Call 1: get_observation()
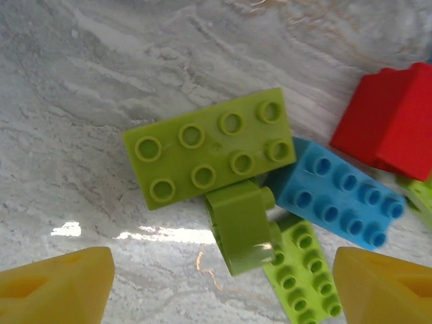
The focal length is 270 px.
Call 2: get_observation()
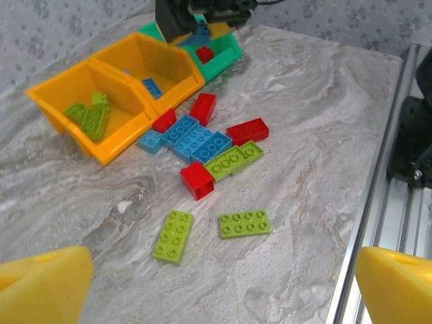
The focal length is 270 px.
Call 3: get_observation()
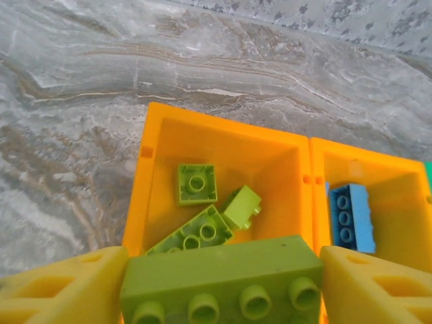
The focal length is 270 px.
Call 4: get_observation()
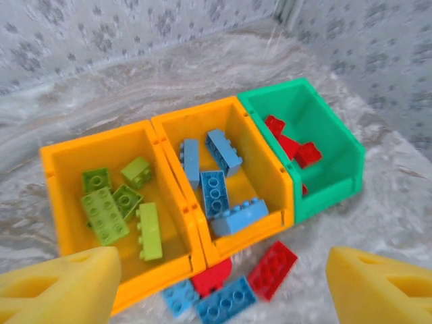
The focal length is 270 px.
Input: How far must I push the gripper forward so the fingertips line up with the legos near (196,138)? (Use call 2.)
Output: 13.1 inches
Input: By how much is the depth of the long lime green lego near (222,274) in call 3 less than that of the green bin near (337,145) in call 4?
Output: 11.6 inches
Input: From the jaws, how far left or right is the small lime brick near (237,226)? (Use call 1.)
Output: 0.2 inches right
